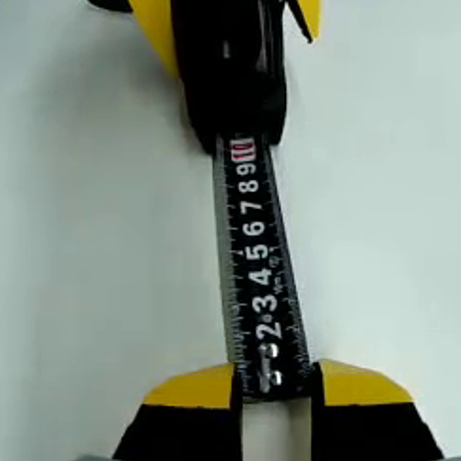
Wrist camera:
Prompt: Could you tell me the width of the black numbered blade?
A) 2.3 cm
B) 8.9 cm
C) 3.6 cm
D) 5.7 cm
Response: A

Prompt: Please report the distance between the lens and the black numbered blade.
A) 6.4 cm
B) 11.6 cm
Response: B

